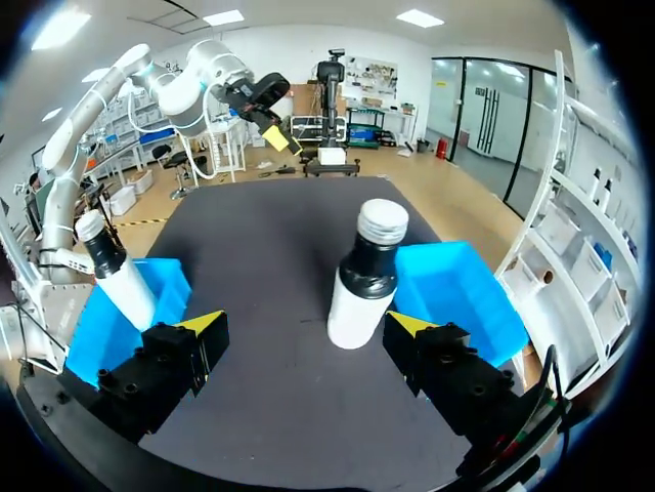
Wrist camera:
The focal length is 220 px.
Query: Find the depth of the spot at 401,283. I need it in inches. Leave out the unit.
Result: 11.9
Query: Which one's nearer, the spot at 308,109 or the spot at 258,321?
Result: spot at 258,321
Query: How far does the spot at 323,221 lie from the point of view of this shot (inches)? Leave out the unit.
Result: 19.5
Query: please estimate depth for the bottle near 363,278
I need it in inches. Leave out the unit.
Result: 7.4
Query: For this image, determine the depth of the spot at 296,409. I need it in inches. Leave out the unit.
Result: 7.8
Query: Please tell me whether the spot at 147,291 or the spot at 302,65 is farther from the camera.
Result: spot at 302,65
